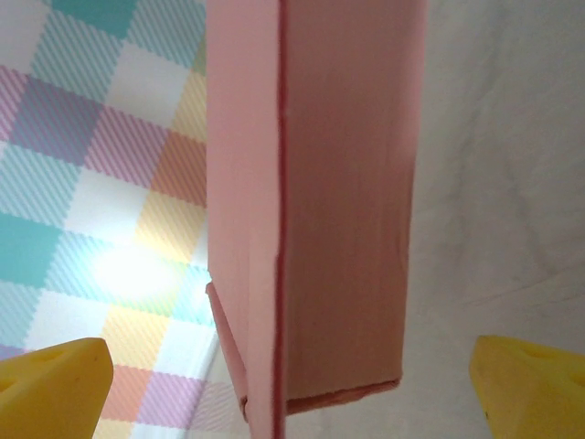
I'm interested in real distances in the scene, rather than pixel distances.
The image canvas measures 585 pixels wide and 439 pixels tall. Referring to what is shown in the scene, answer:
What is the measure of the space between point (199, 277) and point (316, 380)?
1.606 ft

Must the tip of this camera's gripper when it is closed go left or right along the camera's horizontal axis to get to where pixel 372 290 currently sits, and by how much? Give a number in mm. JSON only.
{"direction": "right", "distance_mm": 19}

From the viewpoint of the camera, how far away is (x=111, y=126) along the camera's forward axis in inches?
19.02

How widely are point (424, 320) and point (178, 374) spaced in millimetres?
481

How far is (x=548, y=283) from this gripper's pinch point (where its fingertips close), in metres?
0.11

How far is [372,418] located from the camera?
0.20 m

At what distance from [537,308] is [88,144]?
518 millimetres

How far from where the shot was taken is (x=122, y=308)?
523 mm

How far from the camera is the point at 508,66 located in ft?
0.64

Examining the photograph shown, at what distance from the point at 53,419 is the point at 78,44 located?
52.0 cm

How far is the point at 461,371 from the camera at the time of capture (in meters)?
0.16

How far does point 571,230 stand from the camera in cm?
13.9

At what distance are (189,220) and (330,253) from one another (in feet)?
1.56

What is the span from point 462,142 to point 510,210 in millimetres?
59

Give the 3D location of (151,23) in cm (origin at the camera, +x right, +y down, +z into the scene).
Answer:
(-18.3, -26.5, 47.7)

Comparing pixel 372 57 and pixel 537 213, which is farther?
pixel 537 213

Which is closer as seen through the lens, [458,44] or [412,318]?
[412,318]

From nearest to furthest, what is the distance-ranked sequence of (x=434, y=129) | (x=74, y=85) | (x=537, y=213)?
1. (x=537, y=213)
2. (x=434, y=129)
3. (x=74, y=85)

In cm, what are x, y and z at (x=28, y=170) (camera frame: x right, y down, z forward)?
(-33.9, -6.6, 46.5)

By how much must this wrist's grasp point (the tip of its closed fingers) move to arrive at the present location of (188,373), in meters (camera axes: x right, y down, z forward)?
(-0.157, 0.207, 0.472)

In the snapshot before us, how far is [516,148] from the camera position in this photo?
0.569 ft

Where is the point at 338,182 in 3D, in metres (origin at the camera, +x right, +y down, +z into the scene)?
(0.011, -0.008, 0.078)

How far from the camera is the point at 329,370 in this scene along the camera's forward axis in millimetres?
81

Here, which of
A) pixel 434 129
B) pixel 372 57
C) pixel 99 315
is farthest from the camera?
pixel 99 315

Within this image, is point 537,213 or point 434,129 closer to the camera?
point 537,213

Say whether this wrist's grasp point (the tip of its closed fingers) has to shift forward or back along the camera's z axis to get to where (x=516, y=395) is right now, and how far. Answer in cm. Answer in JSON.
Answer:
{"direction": "back", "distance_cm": 1.7}

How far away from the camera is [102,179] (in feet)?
1.61
